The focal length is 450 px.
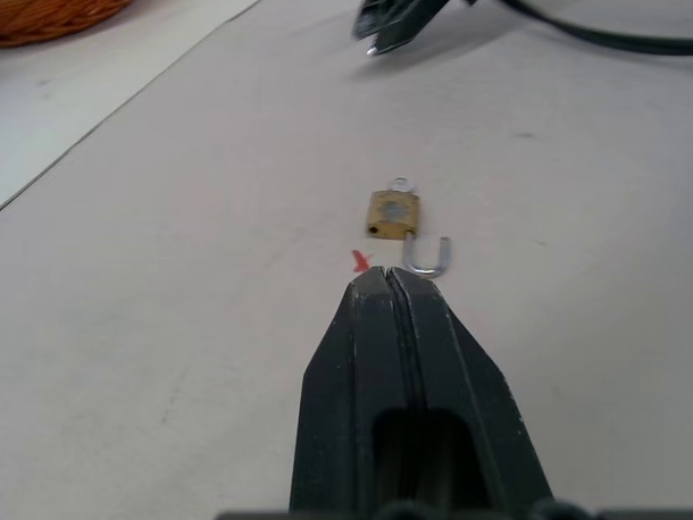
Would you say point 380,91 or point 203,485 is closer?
point 203,485

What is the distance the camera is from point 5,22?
40.0 cm

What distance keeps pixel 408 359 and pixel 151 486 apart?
0.389ft

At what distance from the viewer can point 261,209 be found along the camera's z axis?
22.7 cm

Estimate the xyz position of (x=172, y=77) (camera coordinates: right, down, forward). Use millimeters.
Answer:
(-134, -141, 344)

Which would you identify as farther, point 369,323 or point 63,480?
point 63,480

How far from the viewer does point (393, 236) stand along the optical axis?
0.203 metres

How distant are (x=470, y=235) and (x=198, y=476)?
141 mm

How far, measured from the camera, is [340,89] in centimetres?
29.5

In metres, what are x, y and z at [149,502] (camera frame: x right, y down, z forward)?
(-0.061, 0.075, 0.138)

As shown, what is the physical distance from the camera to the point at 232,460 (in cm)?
14.4

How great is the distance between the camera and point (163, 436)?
0.152m

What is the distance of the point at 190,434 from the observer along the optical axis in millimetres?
151

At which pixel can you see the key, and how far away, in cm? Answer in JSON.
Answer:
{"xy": [401, 185], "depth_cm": 22.7}

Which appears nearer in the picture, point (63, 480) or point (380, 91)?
point (63, 480)

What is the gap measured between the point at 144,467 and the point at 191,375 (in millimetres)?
34

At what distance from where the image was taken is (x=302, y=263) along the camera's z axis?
0.655ft
